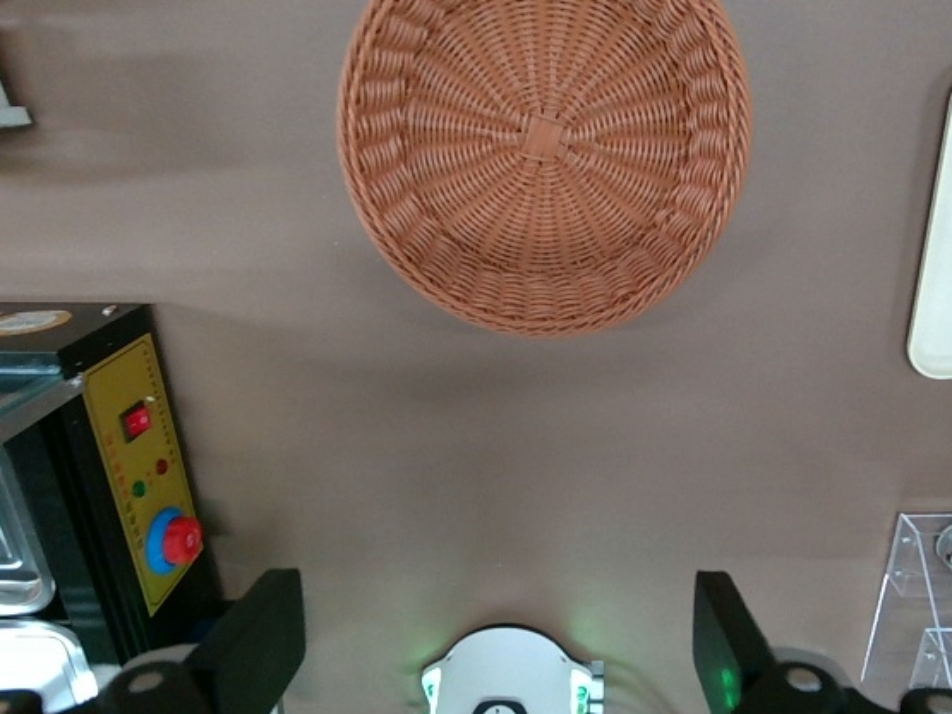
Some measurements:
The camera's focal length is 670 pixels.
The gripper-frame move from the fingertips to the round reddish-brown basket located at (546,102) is 0.01 meters right, 0.19 meters up and 0.38 meters forward.
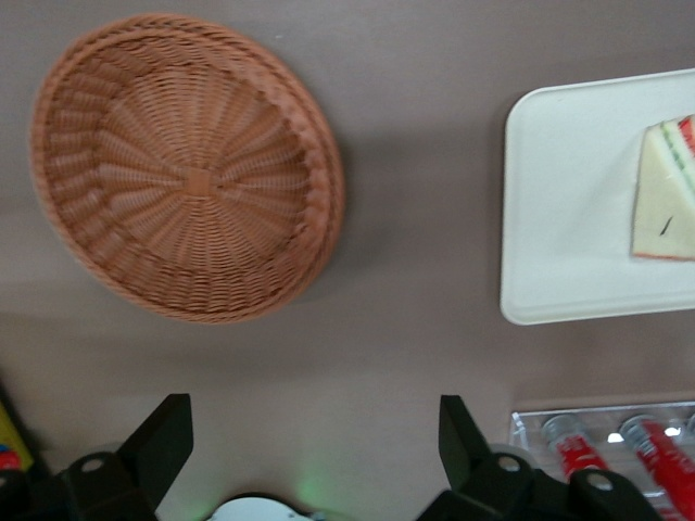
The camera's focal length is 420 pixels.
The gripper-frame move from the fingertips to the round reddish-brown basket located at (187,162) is 0.15 meters left, 0.11 meters up and 0.29 meters forward.
